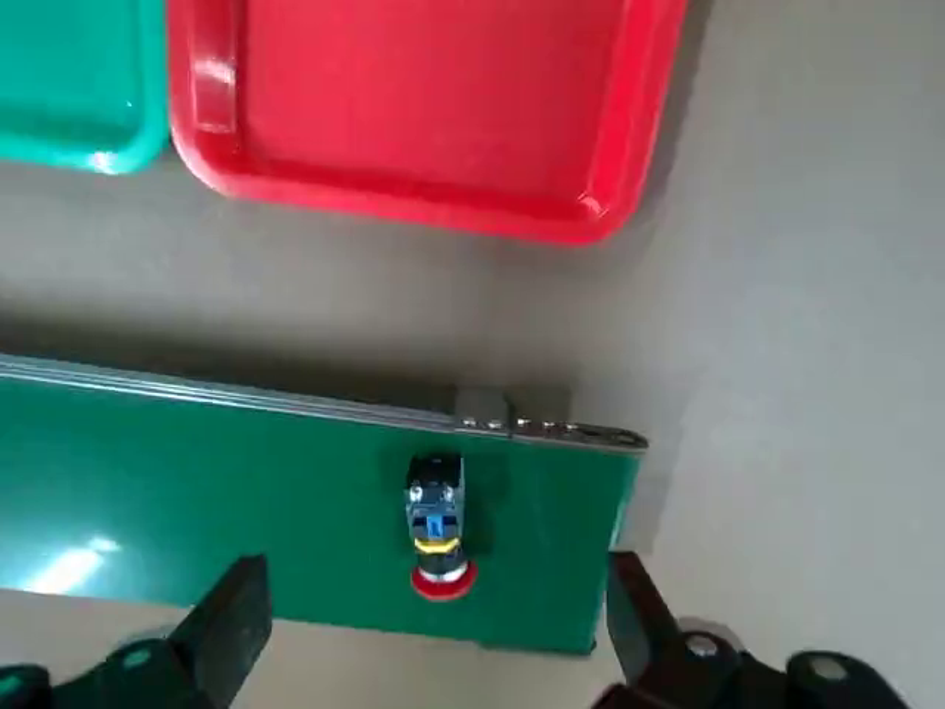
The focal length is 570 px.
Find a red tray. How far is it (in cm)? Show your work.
Pixel: (499, 117)
Endpoints: (172, 121), (657, 121)
Apparent size = 657 - 172 = 485 px
True size: about 26.5 cm
Distance = focal length * true size / apparent size = 570 * 26.5 / 485 = 31.1 cm
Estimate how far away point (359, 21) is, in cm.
31.8
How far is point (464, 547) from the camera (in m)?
0.350
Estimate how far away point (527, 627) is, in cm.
36.9
